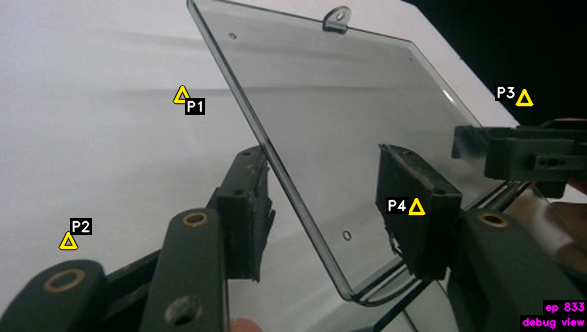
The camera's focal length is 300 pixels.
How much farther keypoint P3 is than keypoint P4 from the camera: 52.2cm.
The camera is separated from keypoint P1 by 14.7cm.
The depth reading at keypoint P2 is 9.2cm.
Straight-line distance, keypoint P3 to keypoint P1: 70.0cm.
